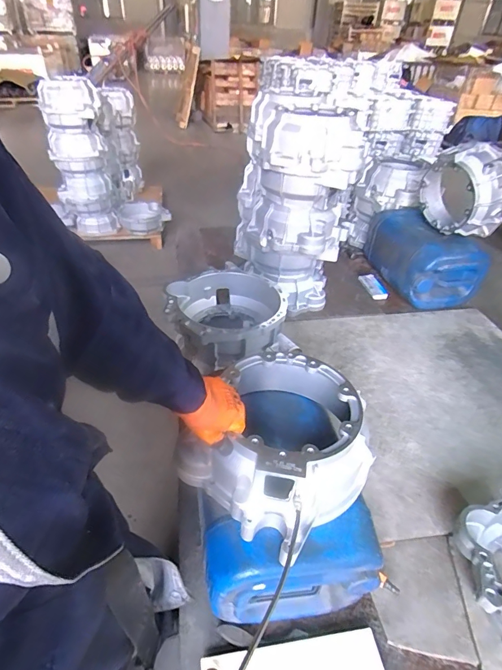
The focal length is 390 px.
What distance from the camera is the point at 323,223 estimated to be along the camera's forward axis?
1.226 meters

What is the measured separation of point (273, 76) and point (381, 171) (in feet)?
4.035

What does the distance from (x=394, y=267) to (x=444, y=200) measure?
0.910 feet

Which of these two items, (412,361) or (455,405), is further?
(412,361)

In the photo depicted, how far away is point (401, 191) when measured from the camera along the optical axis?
1618 mm

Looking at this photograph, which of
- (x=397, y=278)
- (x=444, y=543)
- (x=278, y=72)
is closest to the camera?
(x=444, y=543)

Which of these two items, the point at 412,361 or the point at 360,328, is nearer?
the point at 412,361

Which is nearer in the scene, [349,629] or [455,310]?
[349,629]

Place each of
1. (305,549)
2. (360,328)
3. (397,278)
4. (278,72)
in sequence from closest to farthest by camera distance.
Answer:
(305,549), (360,328), (397,278), (278,72)

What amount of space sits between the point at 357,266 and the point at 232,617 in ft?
4.758

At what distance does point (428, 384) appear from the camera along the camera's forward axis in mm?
1129

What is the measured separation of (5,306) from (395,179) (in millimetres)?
1714

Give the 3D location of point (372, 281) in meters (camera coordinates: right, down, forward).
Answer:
(0.478, -0.206, 1.551)

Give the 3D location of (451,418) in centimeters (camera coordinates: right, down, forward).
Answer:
(53.0, 22.3, 103.4)

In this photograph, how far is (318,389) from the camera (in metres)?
0.756

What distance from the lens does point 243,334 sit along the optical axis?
0.916 meters

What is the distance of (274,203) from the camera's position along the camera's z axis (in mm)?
1228

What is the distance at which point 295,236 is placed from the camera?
1.213m

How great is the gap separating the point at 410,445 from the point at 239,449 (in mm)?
586

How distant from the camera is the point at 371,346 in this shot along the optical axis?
125.5 centimetres

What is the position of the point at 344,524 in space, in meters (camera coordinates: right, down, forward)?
(0.142, 0.291, 0.581)

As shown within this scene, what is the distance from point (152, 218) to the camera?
2.412 metres

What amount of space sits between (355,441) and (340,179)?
2.701 ft
